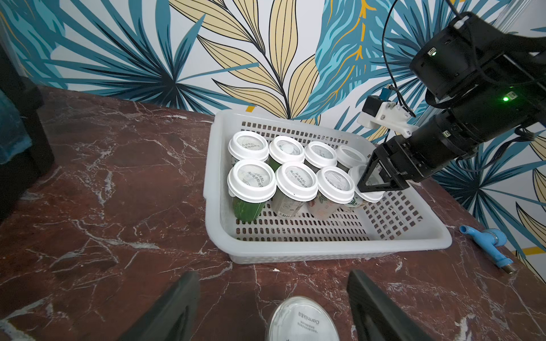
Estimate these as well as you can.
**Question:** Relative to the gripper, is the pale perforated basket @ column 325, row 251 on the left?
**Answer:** No

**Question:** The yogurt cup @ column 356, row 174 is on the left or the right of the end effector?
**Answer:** Right

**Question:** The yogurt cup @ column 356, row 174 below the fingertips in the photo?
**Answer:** No

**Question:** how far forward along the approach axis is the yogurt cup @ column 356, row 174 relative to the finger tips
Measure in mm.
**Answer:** Approximately 253 millimetres

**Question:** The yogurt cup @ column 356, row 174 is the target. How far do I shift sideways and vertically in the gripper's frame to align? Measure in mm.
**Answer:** Right 157 millimetres / down 81 millimetres

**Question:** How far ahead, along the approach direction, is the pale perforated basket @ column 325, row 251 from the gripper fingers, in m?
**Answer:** Approximately 0.080 metres

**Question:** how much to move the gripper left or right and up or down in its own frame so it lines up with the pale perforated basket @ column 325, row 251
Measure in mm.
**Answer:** Right 55 millimetres / down 74 millimetres

